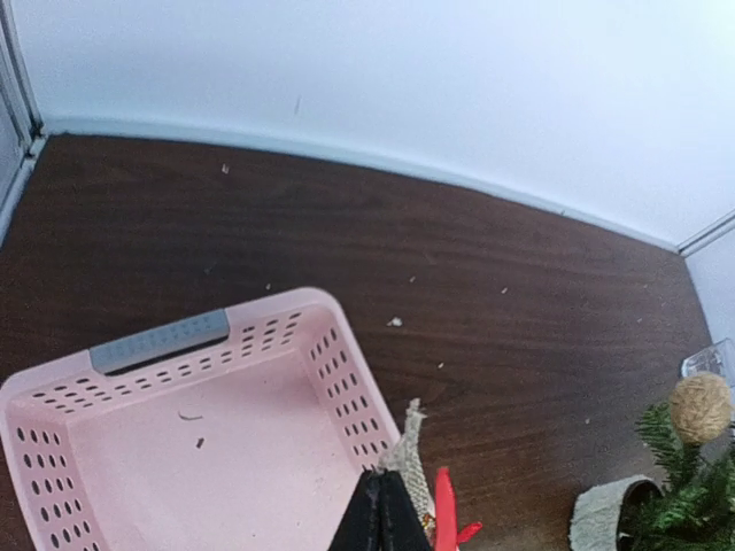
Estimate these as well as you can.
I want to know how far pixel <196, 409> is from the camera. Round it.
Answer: 24 cm
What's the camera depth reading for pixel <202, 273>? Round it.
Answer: 29 cm
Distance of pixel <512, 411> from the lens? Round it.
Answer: 34 cm
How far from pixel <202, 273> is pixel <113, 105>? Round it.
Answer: 22 cm
